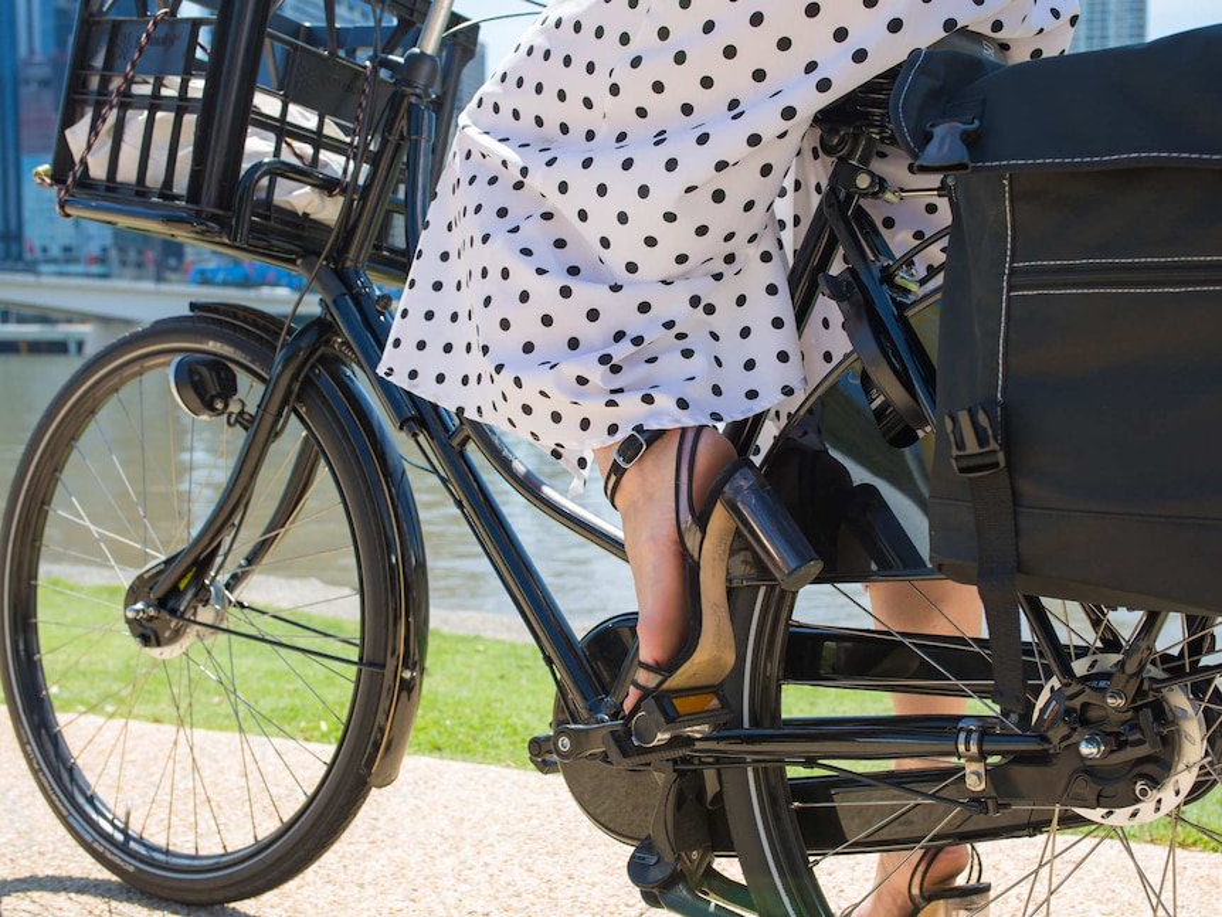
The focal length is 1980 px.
Does the width of the pannier buckle at column 976, row 440 exceed 5 cm? Write 1 for yes and 0 for no. 0
Does the strap buckle at column 628, row 458 measure wider than 0.87 cm across? Write 1 for yes and 0 for no. 1
How far should the jaws open to grab the pannier strap at column 994, row 543? 3 cm
